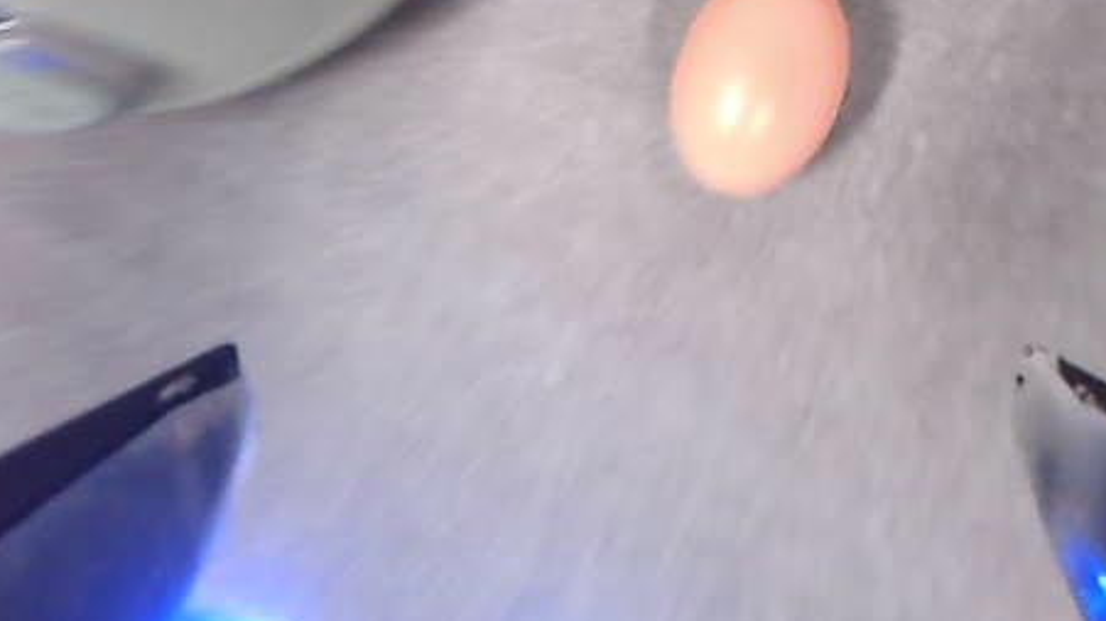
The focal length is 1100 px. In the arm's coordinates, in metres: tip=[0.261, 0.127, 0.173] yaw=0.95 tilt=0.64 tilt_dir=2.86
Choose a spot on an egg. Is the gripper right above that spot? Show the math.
Egg: at (763, 79)
Spot straight below the gripper: (780, 397)
Gap right in the picture ≈ 0.003 m
Gap up in the picture ≈ 0.076 m
Picture right, in the arm's axes = (cos(yaw), sin(yaw)) = (cos(0.95), sin(0.95)) = (0.582, 0.813)
Picture up, in the arm's axes = (-sin(yaw), cos(yaw)) = (-0.813, 0.582)
Move = gap right · picture right + gap up · picture up = 0.003 · (0.582, 0.813) + 0.076 · (-0.813, 0.582) = (-0.060, 0.047) m
Goal = tip + move = (0.261, 0.127) + (-0.060, 0.047) = (0.201, 0.174) m
Length of the move = √((-0.060)² + 0.047²) = 0.076 m
Lined up (within 0.02 m)? 0.076 ≥ 0.02, so no
